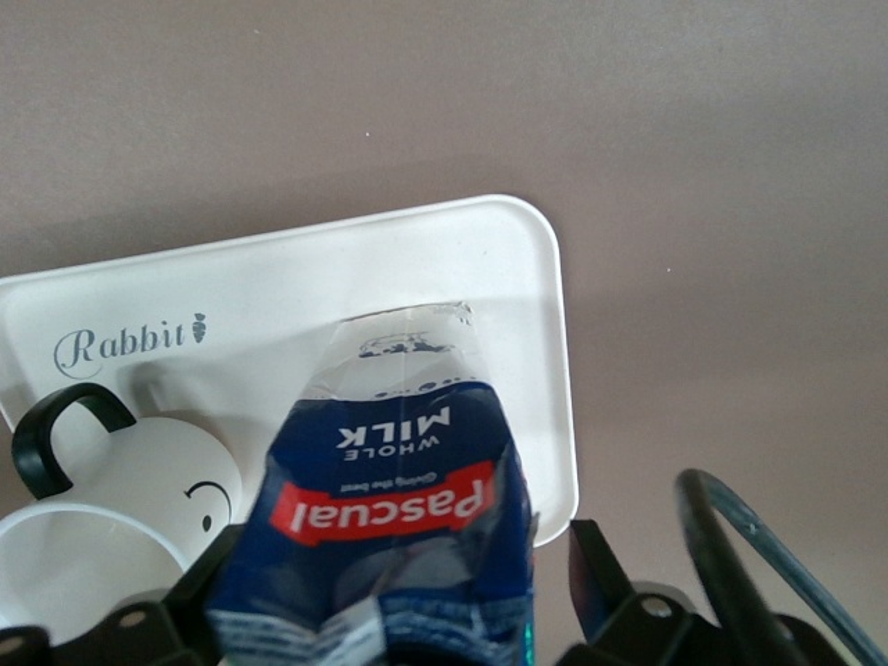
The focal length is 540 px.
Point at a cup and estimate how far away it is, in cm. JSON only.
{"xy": [106, 537], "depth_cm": 29.8}
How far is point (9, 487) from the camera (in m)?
0.310
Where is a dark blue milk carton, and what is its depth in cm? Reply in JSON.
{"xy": [383, 548], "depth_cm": 11.4}
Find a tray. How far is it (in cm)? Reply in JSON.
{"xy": [208, 333], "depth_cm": 28.6}
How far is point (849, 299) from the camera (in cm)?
30.3
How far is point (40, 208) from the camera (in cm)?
26.2
